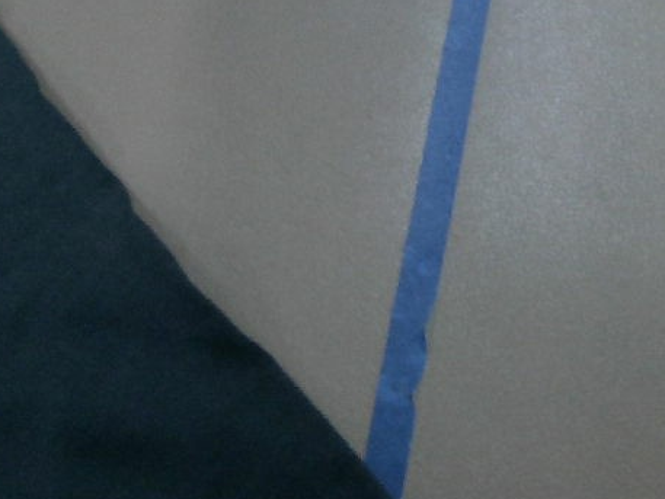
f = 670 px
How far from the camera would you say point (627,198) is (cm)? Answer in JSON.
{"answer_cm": 16.5}
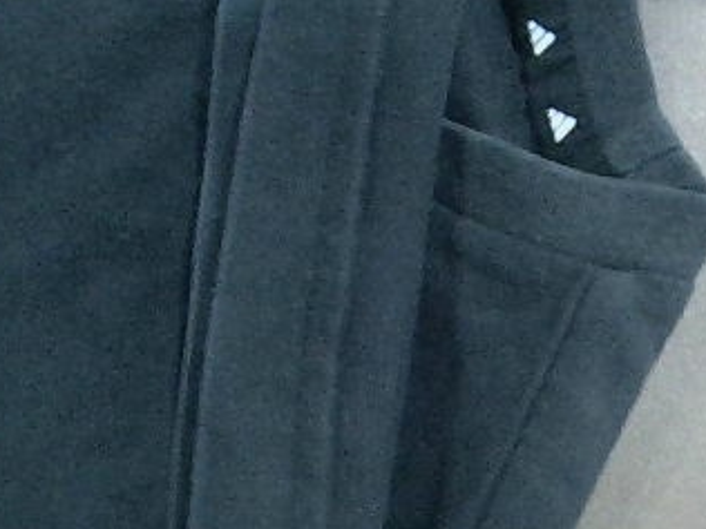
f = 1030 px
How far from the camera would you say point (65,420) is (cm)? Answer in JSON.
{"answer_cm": 17.0}
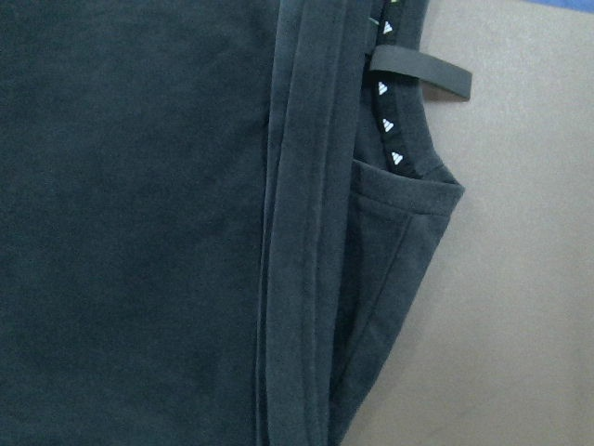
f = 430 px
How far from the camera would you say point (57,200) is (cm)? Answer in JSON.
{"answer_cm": 21.2}
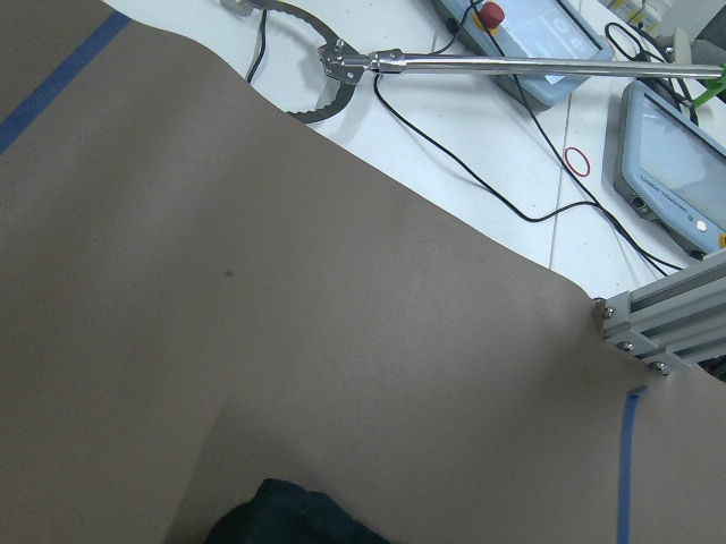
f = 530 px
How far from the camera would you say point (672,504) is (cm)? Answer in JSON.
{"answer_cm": 34.5}
